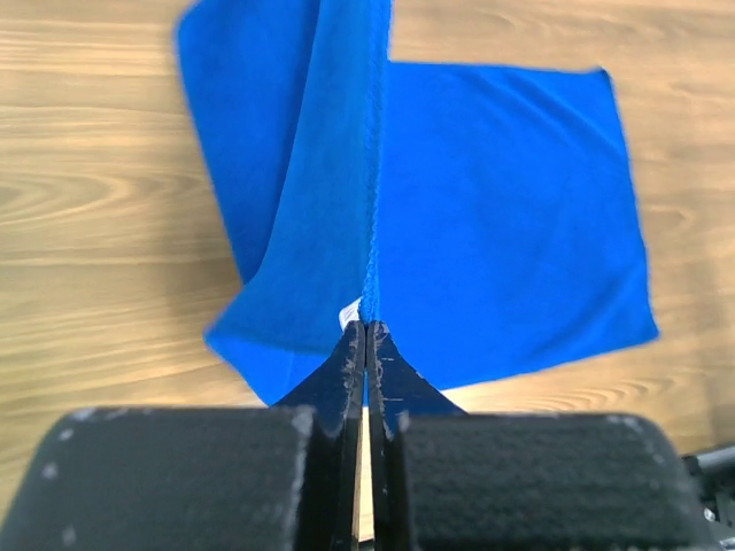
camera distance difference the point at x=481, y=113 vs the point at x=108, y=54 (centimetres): 8.2
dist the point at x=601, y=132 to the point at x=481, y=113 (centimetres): 13.9
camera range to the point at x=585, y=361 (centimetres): 42.6
